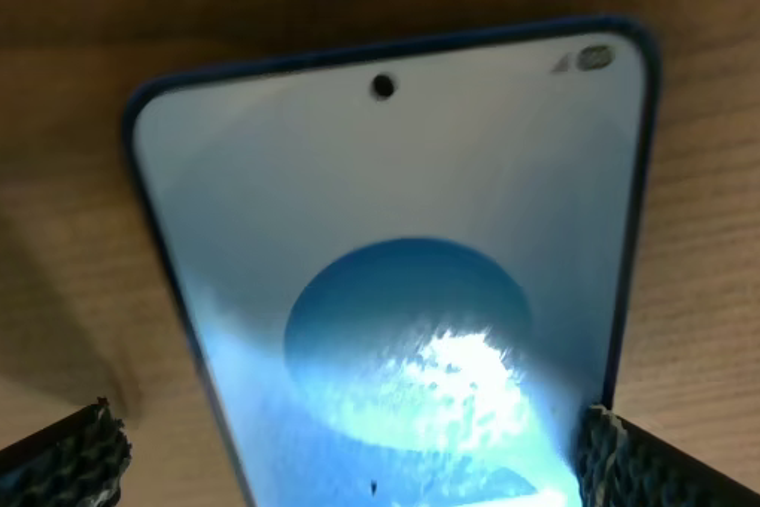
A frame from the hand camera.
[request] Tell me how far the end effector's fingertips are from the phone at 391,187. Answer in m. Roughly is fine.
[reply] 0.05 m
